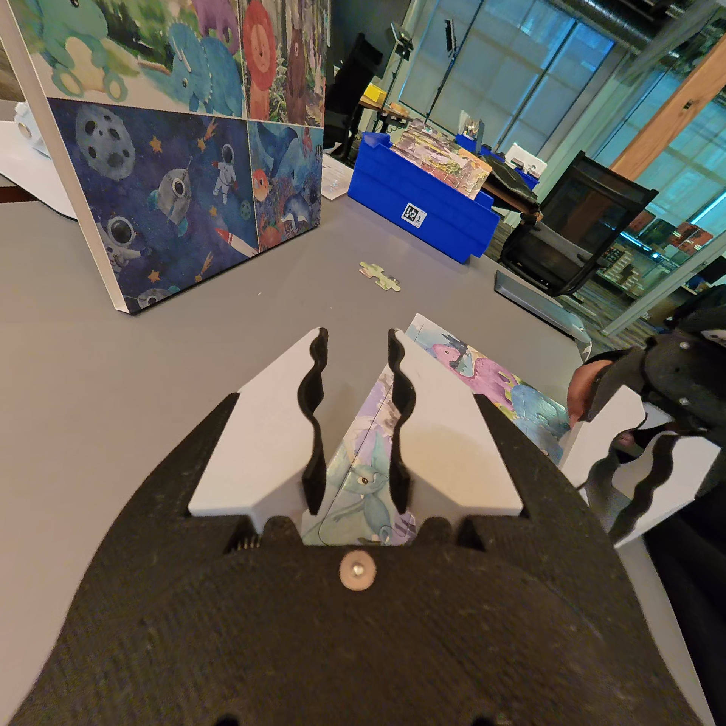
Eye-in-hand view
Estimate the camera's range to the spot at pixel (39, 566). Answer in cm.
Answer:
11 cm
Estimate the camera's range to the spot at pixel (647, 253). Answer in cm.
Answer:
495 cm
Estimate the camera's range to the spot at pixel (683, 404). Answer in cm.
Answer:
22 cm
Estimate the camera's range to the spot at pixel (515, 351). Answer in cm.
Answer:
42 cm
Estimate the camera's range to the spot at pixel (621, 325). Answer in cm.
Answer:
346 cm
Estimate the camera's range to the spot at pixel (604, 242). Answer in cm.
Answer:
174 cm
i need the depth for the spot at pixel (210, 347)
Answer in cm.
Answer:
21 cm
